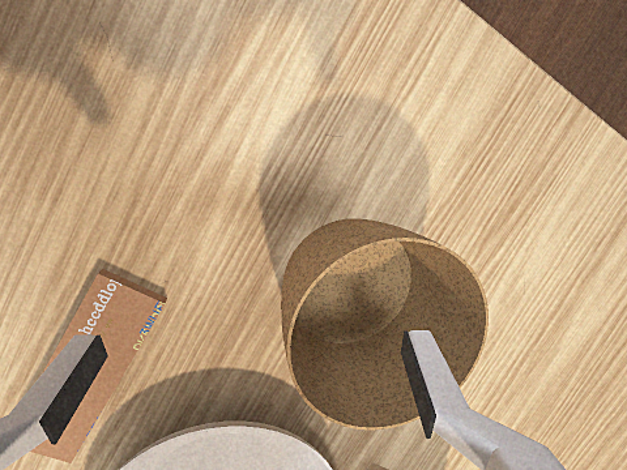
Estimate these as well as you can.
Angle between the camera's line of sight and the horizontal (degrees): 71
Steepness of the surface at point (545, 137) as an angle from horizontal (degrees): 0
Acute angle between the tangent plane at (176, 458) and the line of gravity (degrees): 89
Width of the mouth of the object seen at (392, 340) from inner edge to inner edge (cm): 8.6
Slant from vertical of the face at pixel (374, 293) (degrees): 90
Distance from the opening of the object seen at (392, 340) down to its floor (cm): 6.1
